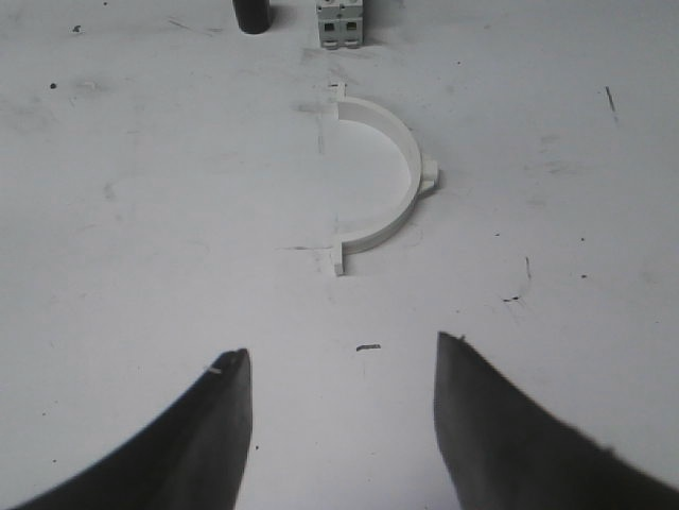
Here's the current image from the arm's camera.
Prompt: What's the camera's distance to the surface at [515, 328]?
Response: ~32.8 centimetres.

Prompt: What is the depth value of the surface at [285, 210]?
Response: ~37.4 centimetres.

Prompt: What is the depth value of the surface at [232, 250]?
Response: ~36.1 centimetres.

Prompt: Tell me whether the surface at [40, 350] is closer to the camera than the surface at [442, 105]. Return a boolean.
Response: True

